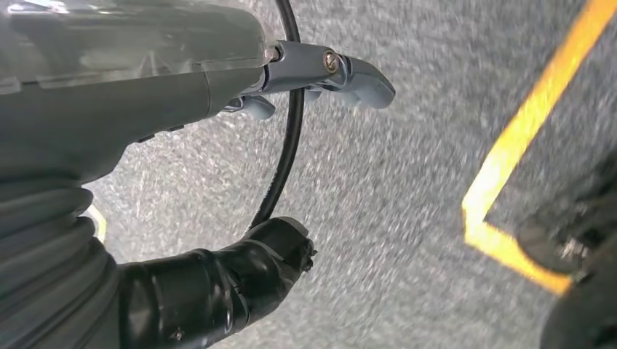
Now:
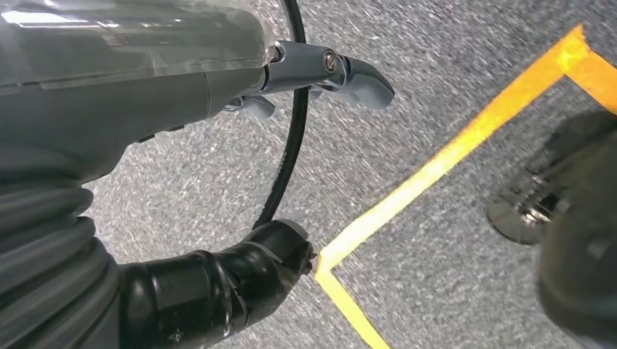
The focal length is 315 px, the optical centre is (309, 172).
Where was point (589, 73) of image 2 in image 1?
out of view
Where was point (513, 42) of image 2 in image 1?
out of view
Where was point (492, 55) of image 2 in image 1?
out of view
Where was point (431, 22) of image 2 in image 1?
out of view
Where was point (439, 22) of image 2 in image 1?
out of view
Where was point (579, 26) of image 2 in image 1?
out of view
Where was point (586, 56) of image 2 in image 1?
out of view
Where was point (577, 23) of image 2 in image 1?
out of view
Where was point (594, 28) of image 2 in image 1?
out of view
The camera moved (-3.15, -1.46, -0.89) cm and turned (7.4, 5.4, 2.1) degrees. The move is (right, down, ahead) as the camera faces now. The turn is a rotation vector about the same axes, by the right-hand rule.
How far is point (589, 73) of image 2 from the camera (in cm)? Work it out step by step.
In image 1: out of view, so can't triangulate
Depth ≈ 64.3 cm
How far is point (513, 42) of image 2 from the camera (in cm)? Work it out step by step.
In image 1: out of view, so can't triangulate
Depth ≈ 67.8 cm
